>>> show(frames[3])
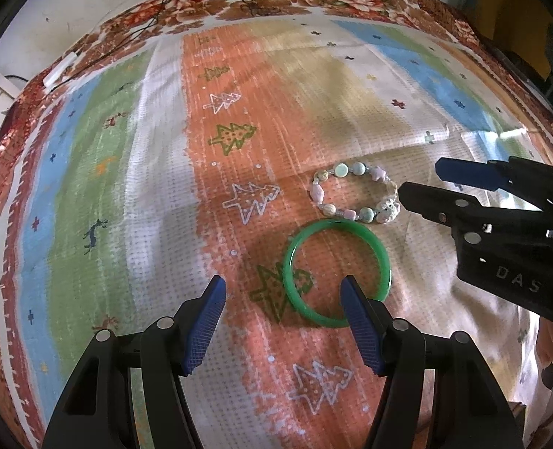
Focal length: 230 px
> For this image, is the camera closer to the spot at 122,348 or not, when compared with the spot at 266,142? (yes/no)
Yes.
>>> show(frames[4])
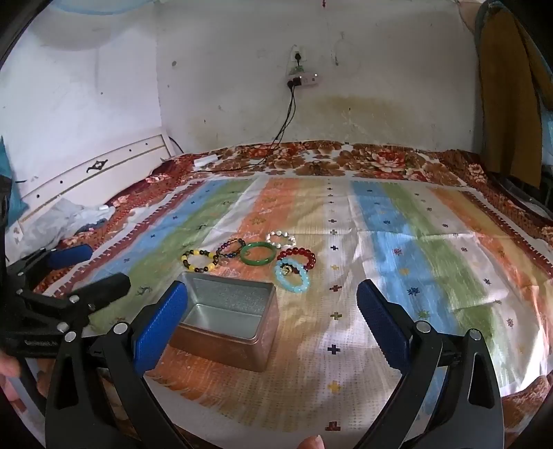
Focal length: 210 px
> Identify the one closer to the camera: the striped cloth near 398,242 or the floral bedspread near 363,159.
striped cloth
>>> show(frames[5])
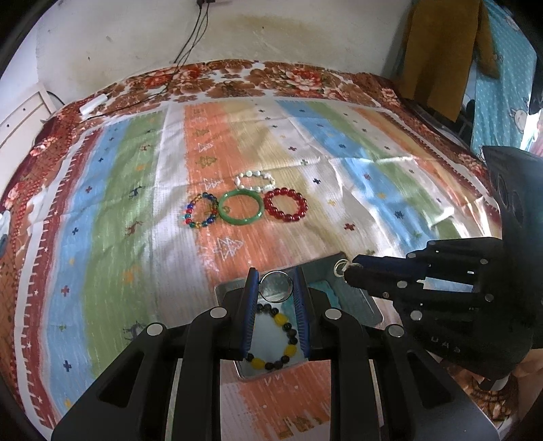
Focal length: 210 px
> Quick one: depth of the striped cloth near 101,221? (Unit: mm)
263
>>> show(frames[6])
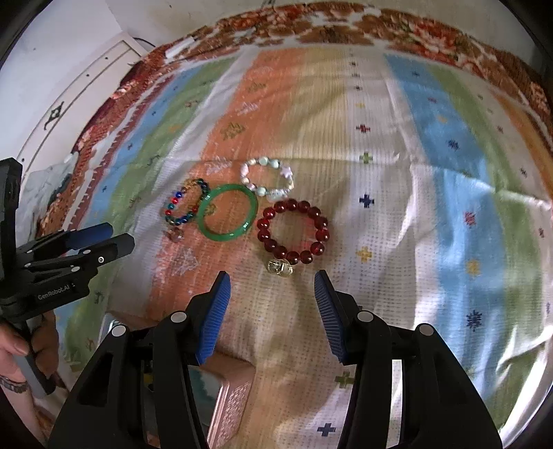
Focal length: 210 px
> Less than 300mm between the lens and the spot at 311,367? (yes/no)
Yes.
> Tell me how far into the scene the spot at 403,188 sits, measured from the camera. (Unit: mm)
198
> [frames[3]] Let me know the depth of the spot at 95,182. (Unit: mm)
171
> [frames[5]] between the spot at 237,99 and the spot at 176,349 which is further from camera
spot at 237,99
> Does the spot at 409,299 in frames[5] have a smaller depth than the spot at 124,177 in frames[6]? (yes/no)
Yes.
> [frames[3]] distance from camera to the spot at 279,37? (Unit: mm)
277
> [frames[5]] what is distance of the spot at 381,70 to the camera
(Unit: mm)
968
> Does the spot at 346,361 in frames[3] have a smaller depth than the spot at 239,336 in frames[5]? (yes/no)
No.
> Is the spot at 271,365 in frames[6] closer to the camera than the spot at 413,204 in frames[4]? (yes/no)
Yes.
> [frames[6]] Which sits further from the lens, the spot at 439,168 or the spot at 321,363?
spot at 439,168
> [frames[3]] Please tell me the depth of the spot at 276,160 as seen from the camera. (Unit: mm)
175
